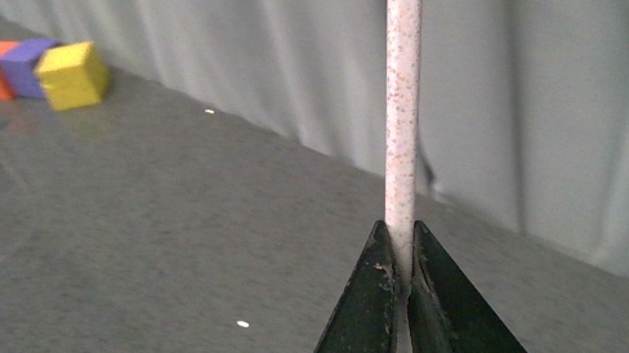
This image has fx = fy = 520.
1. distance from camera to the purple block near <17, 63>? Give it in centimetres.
66.1 cm
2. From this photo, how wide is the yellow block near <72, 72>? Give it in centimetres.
8.1 cm
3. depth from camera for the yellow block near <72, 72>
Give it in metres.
0.643 m
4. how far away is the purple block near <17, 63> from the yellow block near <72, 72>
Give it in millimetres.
85 mm
